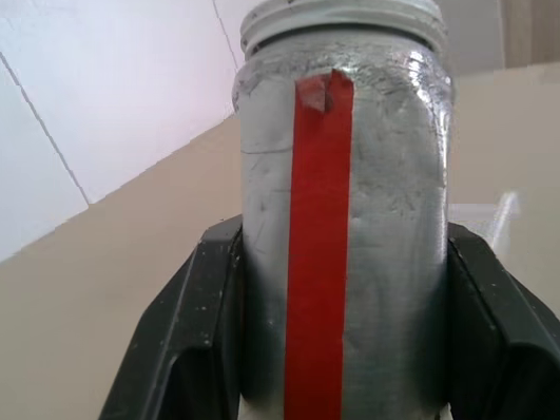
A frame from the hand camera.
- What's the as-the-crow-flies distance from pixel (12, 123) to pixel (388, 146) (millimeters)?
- Roughly 573 millimeters.
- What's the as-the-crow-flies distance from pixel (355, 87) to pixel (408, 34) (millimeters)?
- Roughly 15 millimeters.
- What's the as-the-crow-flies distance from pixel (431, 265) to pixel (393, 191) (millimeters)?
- Roughly 15 millimeters.
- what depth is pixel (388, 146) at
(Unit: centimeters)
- Around 6.5 centimeters.
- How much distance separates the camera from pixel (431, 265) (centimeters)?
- It's 6.9 centimeters away.
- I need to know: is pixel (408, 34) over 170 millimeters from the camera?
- no
